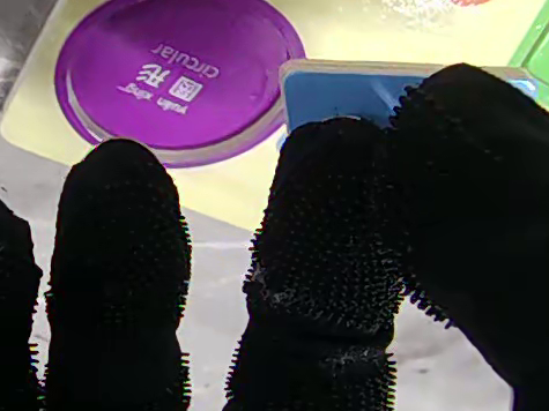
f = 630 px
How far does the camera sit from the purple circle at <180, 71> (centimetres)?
12.8 centimetres
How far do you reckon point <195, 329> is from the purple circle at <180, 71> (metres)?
0.128 metres
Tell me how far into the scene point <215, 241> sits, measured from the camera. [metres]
0.189 metres
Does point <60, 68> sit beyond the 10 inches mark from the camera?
no
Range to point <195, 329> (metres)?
0.233 metres
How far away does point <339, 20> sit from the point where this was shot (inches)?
4.9 inches
